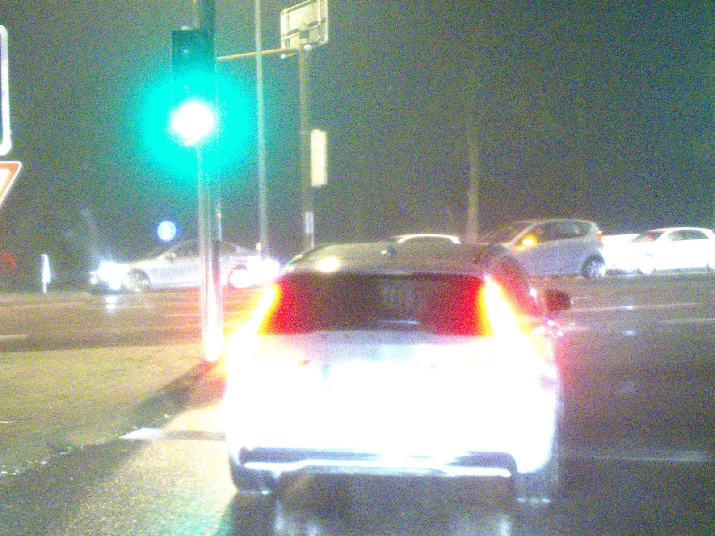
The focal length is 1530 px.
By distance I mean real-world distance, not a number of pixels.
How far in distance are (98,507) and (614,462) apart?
368cm

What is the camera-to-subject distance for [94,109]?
60833mm

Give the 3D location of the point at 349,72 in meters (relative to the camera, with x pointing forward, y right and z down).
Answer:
(64.73, -0.36, -8.23)

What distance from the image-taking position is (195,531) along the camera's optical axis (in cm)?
783

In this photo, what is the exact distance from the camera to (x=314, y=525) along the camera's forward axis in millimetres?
7854

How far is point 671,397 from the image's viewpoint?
540 inches

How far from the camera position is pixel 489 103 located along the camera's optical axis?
2001 inches

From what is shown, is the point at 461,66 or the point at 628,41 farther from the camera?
the point at 628,41

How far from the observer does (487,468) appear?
753 cm

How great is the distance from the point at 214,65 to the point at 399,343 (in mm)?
30590

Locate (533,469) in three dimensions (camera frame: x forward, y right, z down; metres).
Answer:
(7.78, 0.89, 1.02)

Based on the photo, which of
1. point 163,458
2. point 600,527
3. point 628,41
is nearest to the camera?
point 600,527

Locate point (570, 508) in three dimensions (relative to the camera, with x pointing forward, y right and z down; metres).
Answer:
(8.35, 1.16, 1.30)

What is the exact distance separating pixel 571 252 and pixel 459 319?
2955 cm

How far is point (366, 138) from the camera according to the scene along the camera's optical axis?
212 ft

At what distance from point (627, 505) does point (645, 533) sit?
74 cm

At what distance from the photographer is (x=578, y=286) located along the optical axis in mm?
34057

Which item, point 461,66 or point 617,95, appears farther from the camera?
point 617,95

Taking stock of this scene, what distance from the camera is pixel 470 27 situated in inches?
2089

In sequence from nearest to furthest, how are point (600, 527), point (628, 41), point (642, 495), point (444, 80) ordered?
point (600, 527), point (642, 495), point (444, 80), point (628, 41)

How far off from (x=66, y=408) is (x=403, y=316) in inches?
204

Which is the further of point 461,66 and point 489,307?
point 461,66

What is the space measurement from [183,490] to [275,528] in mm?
1282
